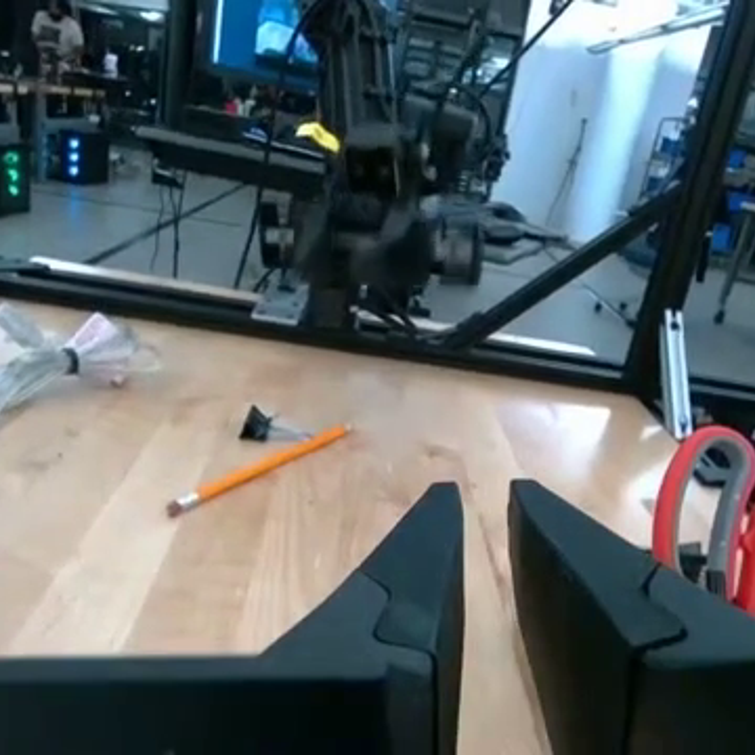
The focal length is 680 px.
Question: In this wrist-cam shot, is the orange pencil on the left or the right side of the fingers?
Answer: left

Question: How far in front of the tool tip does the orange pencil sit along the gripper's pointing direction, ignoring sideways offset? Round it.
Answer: 0.39 m

